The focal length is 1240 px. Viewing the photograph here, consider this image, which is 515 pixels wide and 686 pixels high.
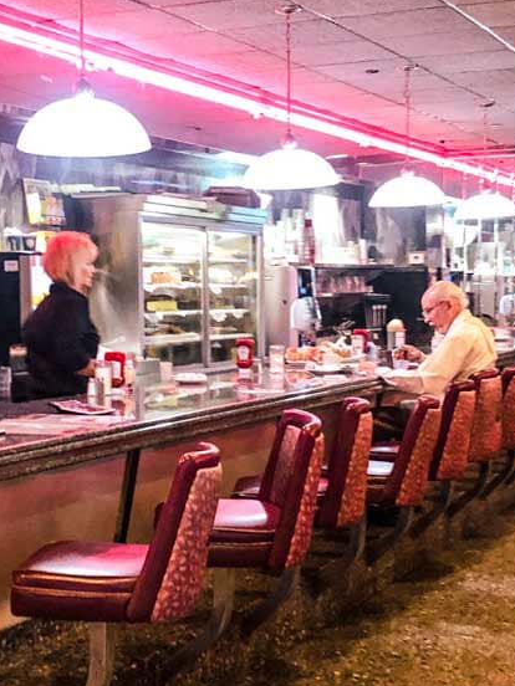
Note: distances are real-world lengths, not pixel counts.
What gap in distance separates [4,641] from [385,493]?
2.08m

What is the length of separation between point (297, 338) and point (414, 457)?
247 inches

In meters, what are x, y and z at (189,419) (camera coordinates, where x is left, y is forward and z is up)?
(0.24, 4.44, -0.28)

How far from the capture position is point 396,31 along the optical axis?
23.9ft

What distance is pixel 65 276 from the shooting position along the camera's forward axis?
20.7 ft

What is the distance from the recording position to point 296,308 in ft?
38.2

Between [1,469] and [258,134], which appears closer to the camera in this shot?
[1,469]

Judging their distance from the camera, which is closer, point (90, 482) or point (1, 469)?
point (1, 469)

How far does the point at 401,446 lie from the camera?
550 cm

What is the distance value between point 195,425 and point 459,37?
13.0ft

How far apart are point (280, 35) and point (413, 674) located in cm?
408

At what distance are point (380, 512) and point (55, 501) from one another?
277cm

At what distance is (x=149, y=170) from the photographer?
35.3ft

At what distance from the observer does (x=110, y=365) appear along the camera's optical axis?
5056mm

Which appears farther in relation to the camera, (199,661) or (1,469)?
(199,661)

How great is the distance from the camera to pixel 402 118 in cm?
1122

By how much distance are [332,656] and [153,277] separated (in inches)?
199

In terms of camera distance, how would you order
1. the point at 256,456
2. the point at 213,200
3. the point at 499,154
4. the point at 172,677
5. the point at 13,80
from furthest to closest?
the point at 499,154
the point at 213,200
the point at 13,80
the point at 256,456
the point at 172,677

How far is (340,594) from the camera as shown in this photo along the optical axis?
5.52m

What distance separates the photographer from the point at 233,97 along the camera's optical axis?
9.12 m

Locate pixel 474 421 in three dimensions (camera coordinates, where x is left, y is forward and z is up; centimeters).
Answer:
(-114, 655, -42)

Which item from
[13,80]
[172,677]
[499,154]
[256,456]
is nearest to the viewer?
[172,677]

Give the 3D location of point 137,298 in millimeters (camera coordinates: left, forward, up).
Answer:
(894, 9196, 326)
